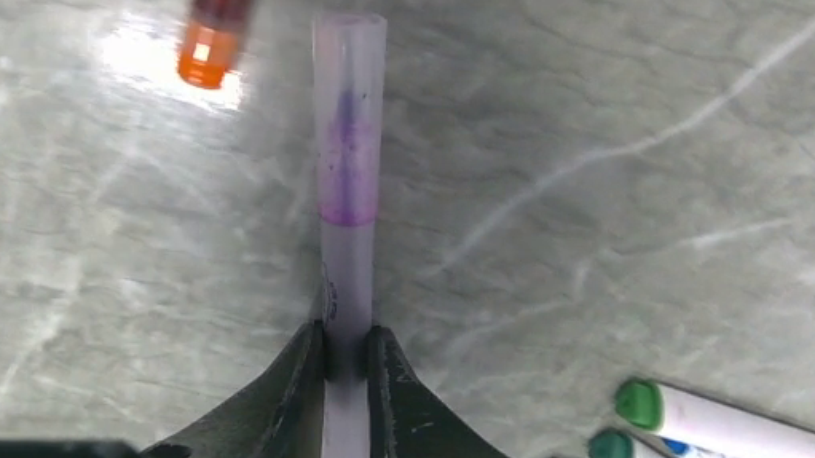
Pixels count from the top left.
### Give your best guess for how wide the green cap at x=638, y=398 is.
1.2 centimetres

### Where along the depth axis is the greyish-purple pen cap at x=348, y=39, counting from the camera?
10.1 centimetres

